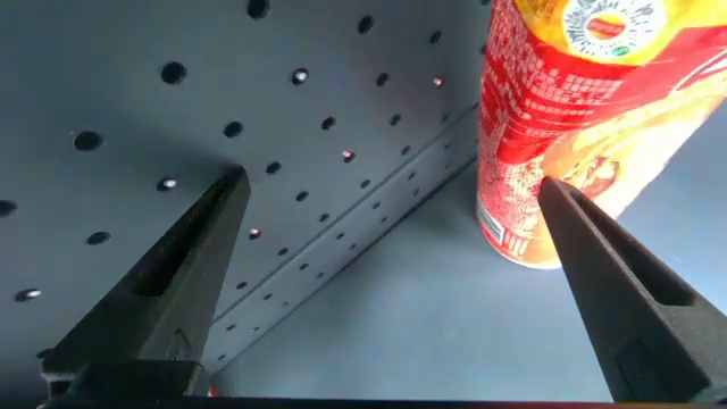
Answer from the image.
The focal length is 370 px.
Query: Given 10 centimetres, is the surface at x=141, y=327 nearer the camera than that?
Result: Yes.
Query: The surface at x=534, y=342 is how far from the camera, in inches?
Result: 8 inches.
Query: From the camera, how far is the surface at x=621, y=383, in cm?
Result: 9 centimetres.
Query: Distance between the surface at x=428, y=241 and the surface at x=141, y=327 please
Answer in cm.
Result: 18 centimetres.
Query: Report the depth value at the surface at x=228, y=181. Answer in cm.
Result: 12 centimetres.
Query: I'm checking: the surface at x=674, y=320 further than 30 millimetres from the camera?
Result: Yes.
